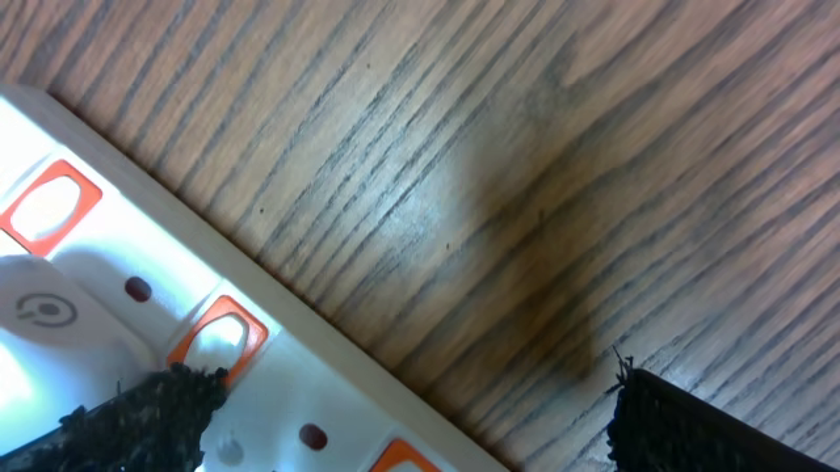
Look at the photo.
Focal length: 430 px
how much further does the gripper need to advance to be level with the orange-framed switch at pixel (42, 243)
0.019 m
Vertically, in the tool's frame, how far is it from the tool tip's line to the orange-framed switch at pixel (42, 243)?
0.027 m up
L/R offset to the orange-framed switch at pixel (42, 243) from the tips?
0.090 m left
